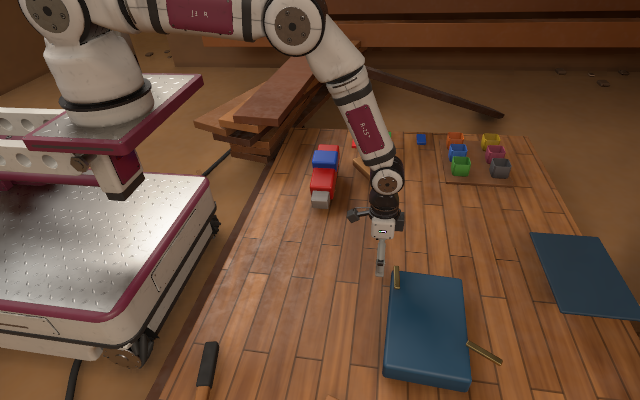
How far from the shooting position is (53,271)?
0.878 m

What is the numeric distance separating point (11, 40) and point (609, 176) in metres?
3.526

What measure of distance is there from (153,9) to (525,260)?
102.9 cm

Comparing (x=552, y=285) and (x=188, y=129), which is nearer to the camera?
(x=552, y=285)

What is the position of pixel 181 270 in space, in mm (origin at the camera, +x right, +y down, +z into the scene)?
(-386, 197, 1043)

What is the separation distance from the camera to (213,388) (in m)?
0.774

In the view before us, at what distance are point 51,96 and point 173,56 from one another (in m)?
0.830

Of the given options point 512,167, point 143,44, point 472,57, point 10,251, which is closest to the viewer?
point 10,251

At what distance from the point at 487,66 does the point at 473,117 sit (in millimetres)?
735

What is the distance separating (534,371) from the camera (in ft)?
2.529

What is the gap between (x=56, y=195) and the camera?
1122mm

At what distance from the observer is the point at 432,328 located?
804mm

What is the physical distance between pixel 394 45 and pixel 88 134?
6.231 ft

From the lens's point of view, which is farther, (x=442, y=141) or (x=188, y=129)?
(x=188, y=129)

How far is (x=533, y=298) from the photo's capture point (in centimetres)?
91.1

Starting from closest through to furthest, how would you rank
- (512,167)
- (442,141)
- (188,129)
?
(512,167) < (442,141) < (188,129)

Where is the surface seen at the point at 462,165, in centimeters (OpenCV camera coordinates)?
(48.5, -11.7, 127.4)

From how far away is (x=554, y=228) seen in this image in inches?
43.25

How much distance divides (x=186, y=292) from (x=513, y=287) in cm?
90.1

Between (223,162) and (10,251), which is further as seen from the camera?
(223,162)

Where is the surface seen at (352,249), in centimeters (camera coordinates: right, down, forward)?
(9.3, 14.1, 106.9)

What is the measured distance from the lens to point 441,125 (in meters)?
1.868

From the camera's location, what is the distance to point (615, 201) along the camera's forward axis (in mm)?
1350
